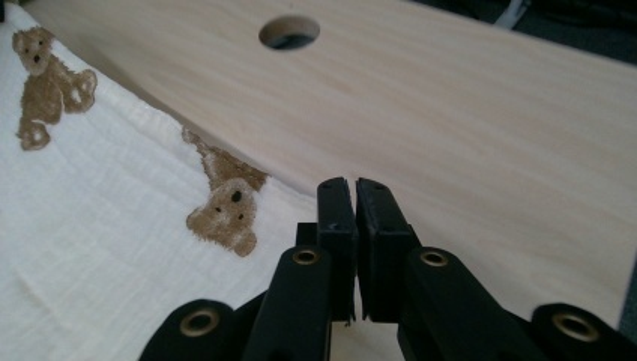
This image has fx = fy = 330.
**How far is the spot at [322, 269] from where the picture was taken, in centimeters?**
6.5

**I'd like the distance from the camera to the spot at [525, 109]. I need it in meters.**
0.199

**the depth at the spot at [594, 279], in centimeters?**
14.4

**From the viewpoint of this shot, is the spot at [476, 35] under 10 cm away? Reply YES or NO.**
NO

